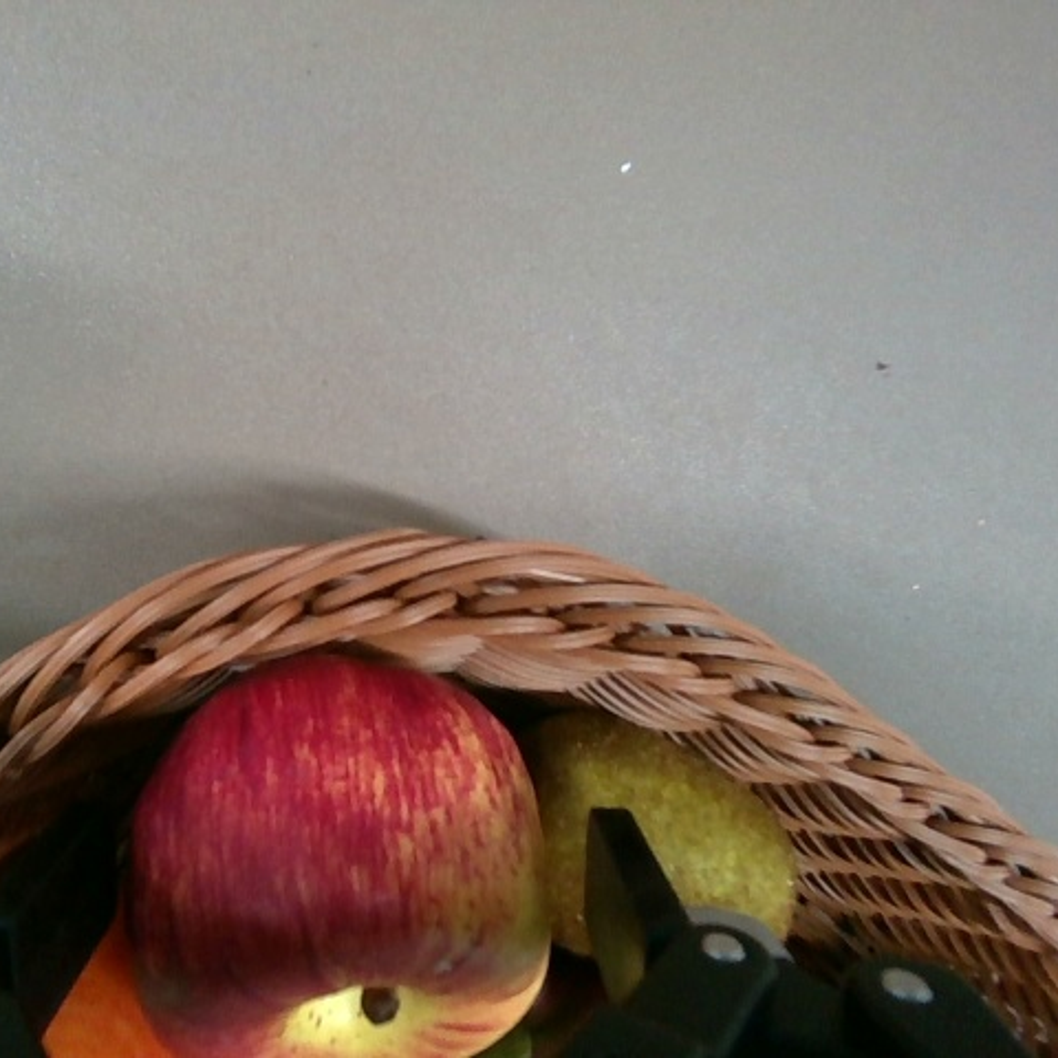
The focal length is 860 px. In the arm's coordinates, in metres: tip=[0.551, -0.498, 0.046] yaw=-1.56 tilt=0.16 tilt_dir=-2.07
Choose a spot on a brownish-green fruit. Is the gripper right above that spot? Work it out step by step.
Brownish-green fruit: pixel (686, 803)
Spot straight below the gripper: (352, 861)
Error right in the image ~ 0.066 m
Error up in the image ~ 0.008 m
Image right, in the arm's axes = (cos(yaw), sin(yaw)) = (cos(-1.56), sin(-1.56)) = (0.011, -1.000)
Image up, in the arm's axes = (-sin(yaw), cos(yaw)) = (1.000, 0.011)
Move = error right * image right + error up * image up = 0.066 * (0.011, -1.000) + 0.008 * (1.000, 0.011) = (0.009, -0.066) m
Target = tip + move = (0.551, -0.498) + (0.009, -0.066) = (0.560, -0.564) m
Distance to move = sqrt(0.009**2 + (-0.066)**2) = 0.067 m
Lined up (within 0.02 m)? 0.067 >= 0.02, so no
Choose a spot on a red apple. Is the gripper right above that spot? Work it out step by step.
Red apple: pixel (333, 849)
Spot straight below the gripper: (352, 861)
Error right in the image ~ -0.005 m
Error up in the image ~ 0.026 m
Image right, in the arm's axes = (cos(yaw), sin(yaw)) = (cos(-1.56), sin(-1.56)) = (0.011, -1.000)
Image up, in the arm's axes = (-sin(yaw), cos(yaw)) = (1.000, 0.011)
Move = error right * image right + error up * image up = -0.005 * (0.011, -1.000) + 0.026 * (1.000, 0.011) = (0.026, 0.005) m
Target = tip + move = (0.551, -0.498) + (0.026, 0.005) = (0.577, -0.493) m
Distance to move = sqrt(0.026**2 + 0.005**2) = 0.026 m
Lined up (within 0.02 m)? 0.026 >= 0.02, so no
